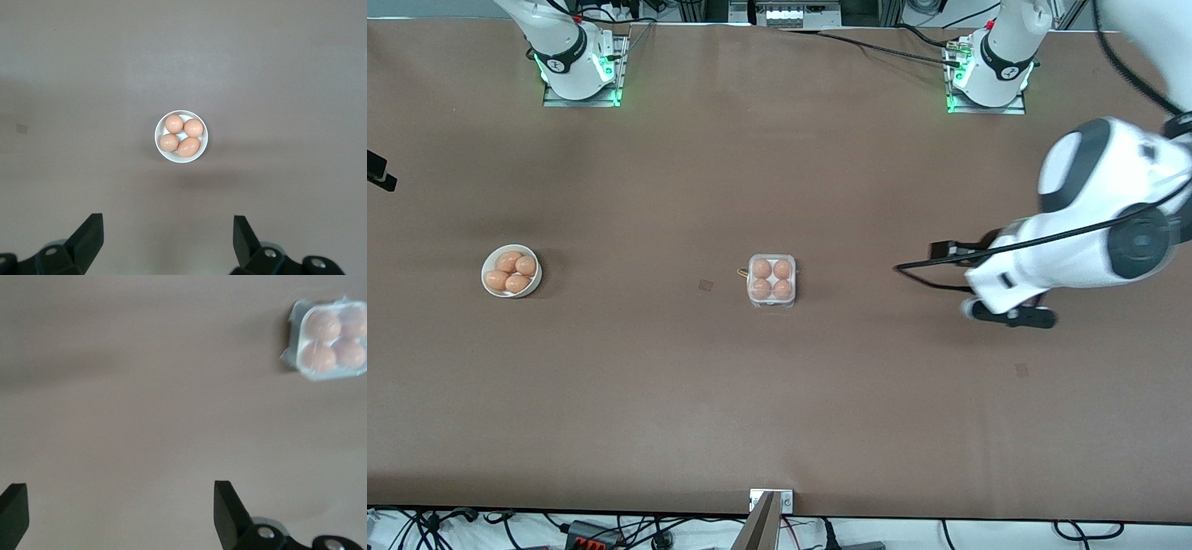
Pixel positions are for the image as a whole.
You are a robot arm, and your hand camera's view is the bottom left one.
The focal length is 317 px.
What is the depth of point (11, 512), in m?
0.13
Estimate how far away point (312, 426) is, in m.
0.55
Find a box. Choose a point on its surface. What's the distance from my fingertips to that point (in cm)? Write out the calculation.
Where the fingertips would meet: at (122, 488), depth ≈ 16.4 cm
Box: at (337, 340), depth ≈ 44.5 cm
Ahead = object depth − fingertip depth = 44.5 − 16.4 = 28.1 cm
Right of the fingertips ≈ 28.7 cm
Down from the fingertips ≈ -10.3 cm
Distance = √(ahead² + right² + down²) = √(28.1² + 28.7² + (-10.3)²) = 41.5 cm
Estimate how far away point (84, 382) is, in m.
0.44
